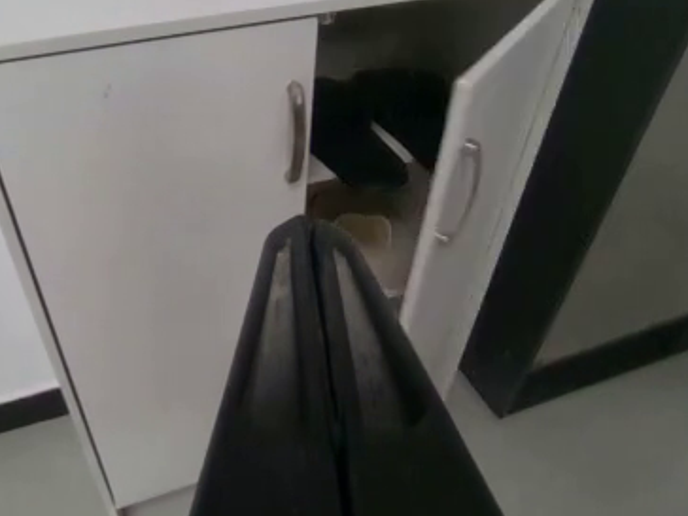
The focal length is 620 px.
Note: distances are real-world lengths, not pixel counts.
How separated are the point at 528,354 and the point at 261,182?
0.669 m

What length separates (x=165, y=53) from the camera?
42.9cm

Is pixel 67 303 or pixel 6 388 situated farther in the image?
pixel 6 388

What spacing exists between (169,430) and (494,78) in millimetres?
536

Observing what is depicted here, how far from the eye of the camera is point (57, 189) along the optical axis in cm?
45.2

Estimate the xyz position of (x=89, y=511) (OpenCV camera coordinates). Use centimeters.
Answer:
(-42.2, 42.2, 97.6)

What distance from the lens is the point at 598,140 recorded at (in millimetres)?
837

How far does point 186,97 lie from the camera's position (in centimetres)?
45.9

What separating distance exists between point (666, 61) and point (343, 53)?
38.2 centimetres

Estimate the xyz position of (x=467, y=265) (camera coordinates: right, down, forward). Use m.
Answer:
(0.144, 0.009, 0.767)

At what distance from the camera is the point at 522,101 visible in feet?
2.049

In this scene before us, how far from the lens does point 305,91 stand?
512 millimetres

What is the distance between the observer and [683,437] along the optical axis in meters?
1.301

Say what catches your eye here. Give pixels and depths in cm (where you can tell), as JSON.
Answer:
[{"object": "black slippers", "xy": [384, 116], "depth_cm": 77.5}, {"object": "pale slippers", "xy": [360, 227]}]

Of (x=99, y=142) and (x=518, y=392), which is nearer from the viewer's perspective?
(x=99, y=142)

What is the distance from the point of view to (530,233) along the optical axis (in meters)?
0.984

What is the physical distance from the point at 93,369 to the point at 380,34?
1.913 ft

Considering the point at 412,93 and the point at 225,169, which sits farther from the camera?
the point at 412,93
